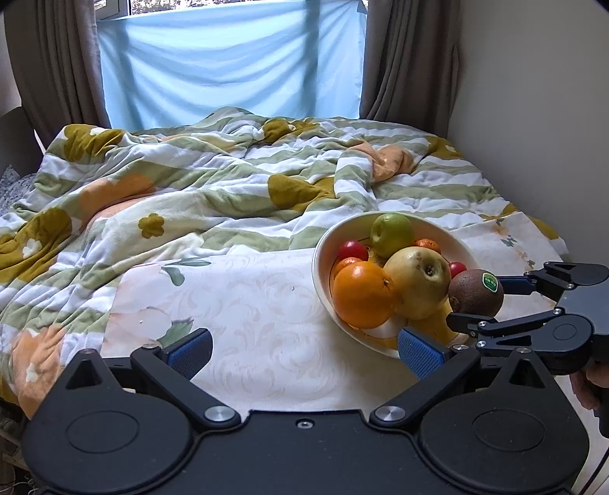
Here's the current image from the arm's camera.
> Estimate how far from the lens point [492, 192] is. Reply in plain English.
The camera is 78.6 centimetres from point [492, 192].
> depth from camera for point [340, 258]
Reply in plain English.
Close to 30.1 centimetres.
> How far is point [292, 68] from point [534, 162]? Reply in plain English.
Estimated: 111.8 centimetres.
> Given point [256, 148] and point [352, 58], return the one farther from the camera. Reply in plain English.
The more distant is point [352, 58].
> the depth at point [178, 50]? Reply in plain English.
Depth: 101.8 centimetres.
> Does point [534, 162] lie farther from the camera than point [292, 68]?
no
